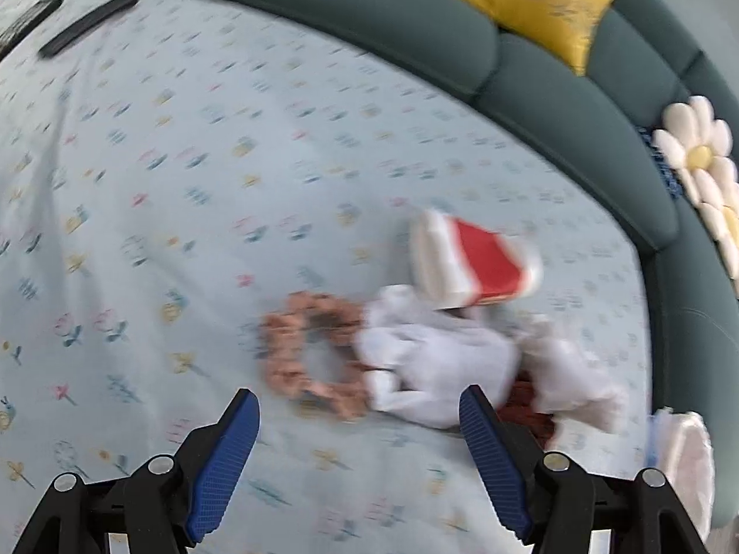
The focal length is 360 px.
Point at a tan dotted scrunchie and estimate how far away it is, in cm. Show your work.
Pixel: (334, 315)
Opposite edges: (311, 293), (316, 397)
Size in pixels = √((316 - 311)² + (397 - 293)²) = 104 px
Physical size ≈ 5.9 cm
Depth = focal length × physical size / size in pixels = 360 × 5.9 / 104 = 20.4 cm
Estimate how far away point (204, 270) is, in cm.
20.7
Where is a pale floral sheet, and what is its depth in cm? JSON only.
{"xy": [99, 217], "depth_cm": 19.2}
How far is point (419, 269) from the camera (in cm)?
25.3
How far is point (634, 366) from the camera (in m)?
0.32
